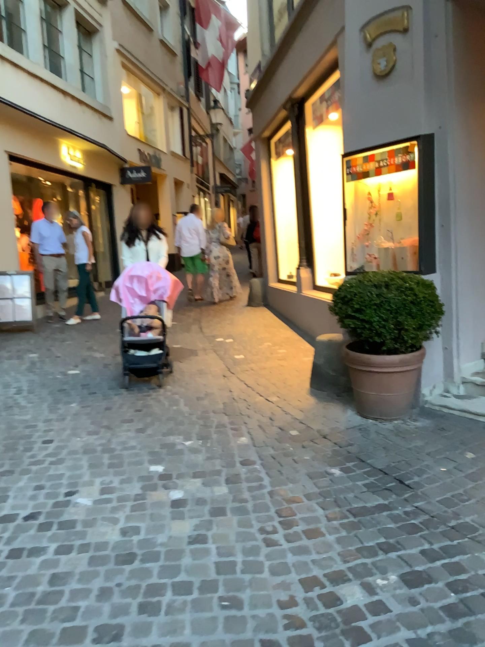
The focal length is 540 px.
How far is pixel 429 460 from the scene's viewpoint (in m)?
3.07

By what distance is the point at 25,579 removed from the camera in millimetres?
2131

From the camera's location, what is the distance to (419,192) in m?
3.92

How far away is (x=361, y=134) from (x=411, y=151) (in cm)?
50

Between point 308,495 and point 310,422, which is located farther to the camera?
point 310,422

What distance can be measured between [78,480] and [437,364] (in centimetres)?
264

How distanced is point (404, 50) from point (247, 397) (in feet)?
9.37

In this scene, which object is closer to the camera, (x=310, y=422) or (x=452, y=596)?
(x=452, y=596)

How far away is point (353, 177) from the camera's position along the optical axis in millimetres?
4367

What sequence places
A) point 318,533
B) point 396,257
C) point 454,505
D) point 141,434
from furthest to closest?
point 396,257, point 141,434, point 454,505, point 318,533

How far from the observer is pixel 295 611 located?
1.89 metres

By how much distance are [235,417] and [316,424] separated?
61cm

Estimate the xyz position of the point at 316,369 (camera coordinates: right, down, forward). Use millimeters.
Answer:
(641, 453, 4629)

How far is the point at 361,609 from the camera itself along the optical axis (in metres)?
1.88

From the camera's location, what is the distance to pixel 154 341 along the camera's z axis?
15.9 ft

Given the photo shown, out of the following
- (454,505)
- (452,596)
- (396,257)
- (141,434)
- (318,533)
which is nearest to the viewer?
(452,596)

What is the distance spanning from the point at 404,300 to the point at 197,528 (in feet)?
6.35

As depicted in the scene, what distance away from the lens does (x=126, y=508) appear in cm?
265

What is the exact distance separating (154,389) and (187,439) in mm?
1247

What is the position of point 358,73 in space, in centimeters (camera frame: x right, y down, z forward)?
(92, -190, 421)

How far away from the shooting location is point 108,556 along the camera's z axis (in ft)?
7.40

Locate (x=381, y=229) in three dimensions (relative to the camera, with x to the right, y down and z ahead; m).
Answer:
(1.12, -0.69, 4.28)
